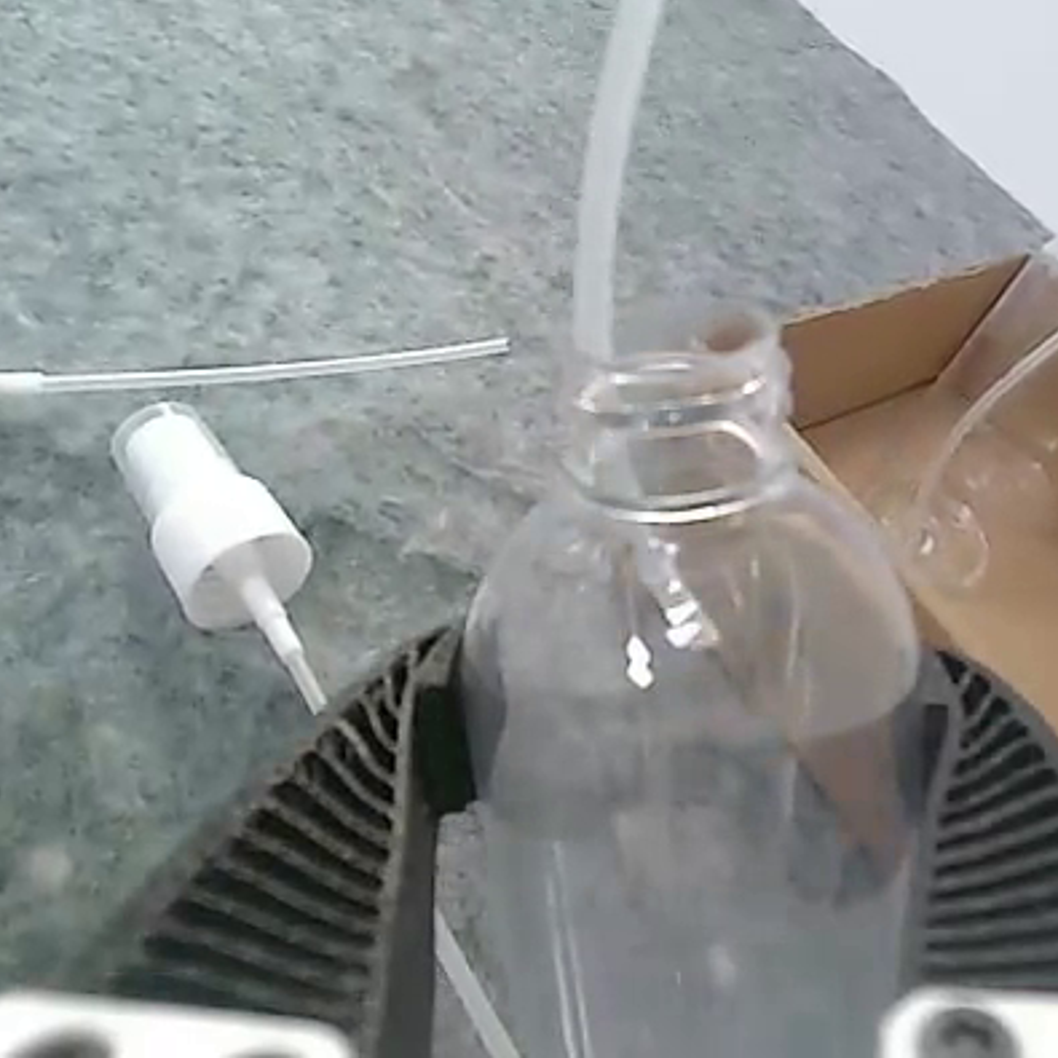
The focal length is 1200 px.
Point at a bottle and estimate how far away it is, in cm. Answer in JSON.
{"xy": [692, 654], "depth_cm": 11.4}
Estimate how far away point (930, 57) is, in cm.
50.3
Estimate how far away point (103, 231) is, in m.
0.263
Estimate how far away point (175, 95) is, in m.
0.304
